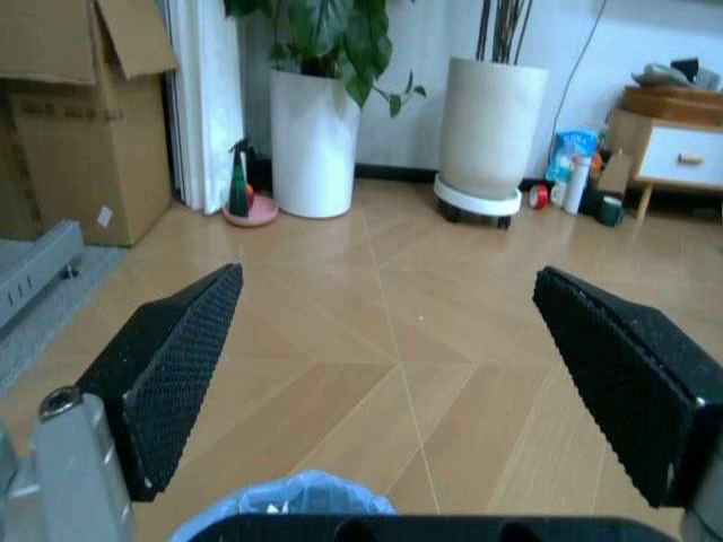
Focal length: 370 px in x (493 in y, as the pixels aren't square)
Query: How far apart are the spot at pixel (200, 133) and the spot at pixel (25, 291) in real space, point to point? Round it.
Result: Around 69 centimeters
Query: What's the 3D distance the spot at pixel (674, 303) to the spot at pixel (514, 182)? Round it.
Result: Around 64 centimeters
Query: Quick one: depth of the spot at pixel (674, 303)? Round it.
Result: Around 127 centimeters
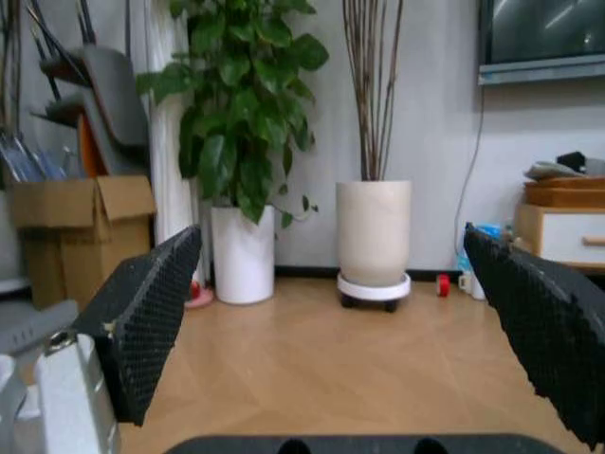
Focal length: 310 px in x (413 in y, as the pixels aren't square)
Query: How far apart are the spot at pixel (316, 140) and the spot at pixel (127, 236) in real space, point to point? Round it.
Result: Around 123 centimeters
Query: What's the 3D distance the spot at pixel (226, 274) to the spot at pixel (256, 272)? Round it.
Result: Around 17 centimeters
Query: Quick one: depth of the spot at pixel (316, 140)? Round it.
Result: Around 208 centimeters
